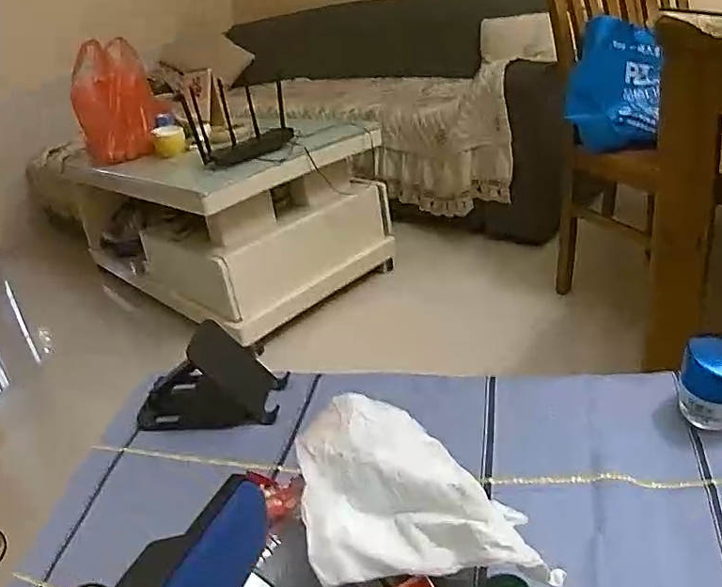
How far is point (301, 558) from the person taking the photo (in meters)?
0.360

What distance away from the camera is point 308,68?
2.950 metres

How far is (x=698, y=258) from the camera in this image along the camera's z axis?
0.798m

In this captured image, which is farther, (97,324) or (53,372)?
(97,324)

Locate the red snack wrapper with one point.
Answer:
(269, 492)

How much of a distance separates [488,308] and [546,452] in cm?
110.1

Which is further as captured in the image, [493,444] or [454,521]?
[493,444]

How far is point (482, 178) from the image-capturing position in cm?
173.8

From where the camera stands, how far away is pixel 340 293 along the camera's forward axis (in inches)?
66.16

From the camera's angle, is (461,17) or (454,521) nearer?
(454,521)

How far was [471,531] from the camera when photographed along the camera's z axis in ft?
0.849

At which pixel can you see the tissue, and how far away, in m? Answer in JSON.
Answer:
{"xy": [399, 487], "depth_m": 0.288}

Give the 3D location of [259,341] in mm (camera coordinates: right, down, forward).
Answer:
(-269, 121, 1510)

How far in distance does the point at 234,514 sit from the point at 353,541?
0.630 feet

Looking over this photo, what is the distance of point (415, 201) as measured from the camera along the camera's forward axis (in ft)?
6.372

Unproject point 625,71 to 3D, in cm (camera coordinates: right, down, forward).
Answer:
(59.5, -53.2, 118.6)

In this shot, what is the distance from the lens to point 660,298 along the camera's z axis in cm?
87.4

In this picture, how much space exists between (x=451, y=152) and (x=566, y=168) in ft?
1.644

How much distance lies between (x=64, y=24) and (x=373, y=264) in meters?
2.610
